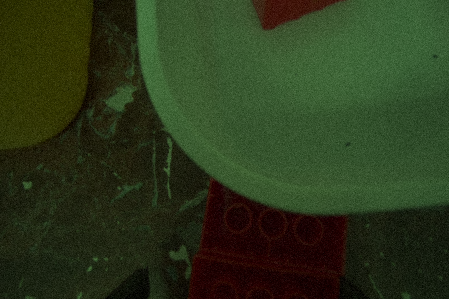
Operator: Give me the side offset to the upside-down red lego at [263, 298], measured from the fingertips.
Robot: right by 0.014 m
